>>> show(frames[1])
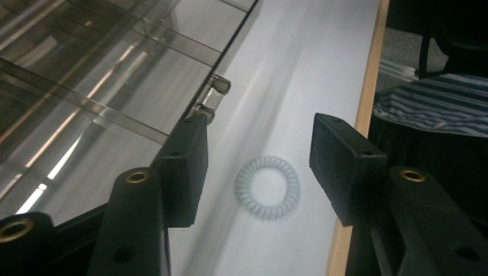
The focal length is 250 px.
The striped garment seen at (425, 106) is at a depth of 31.0 cm.
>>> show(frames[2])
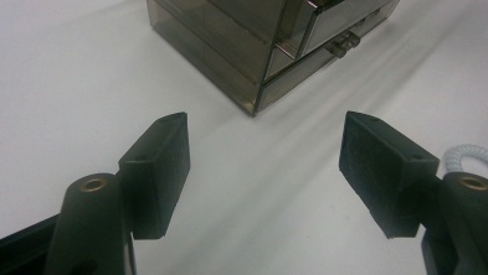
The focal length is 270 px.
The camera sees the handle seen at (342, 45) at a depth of 24.2 cm.
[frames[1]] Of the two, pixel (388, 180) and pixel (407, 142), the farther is pixel (407, 142).
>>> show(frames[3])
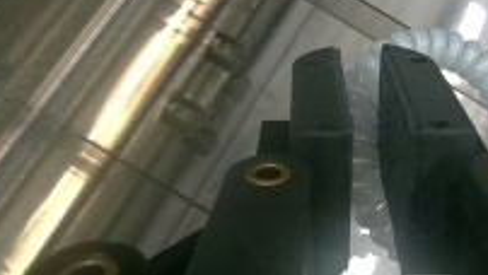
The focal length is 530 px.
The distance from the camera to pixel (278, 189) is 7.4 cm.
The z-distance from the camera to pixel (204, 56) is 23.4 cm.
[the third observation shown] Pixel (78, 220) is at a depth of 22.0 cm.
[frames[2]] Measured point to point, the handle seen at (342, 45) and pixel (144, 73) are 17.4 cm apart.
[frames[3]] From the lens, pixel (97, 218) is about 22.0 cm away.
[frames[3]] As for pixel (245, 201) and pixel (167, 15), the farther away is pixel (167, 15).
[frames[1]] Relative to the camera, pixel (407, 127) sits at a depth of 27.9 cm.
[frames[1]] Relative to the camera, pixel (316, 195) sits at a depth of 21.2 cm.
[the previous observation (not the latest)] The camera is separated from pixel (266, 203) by 17.5 cm.
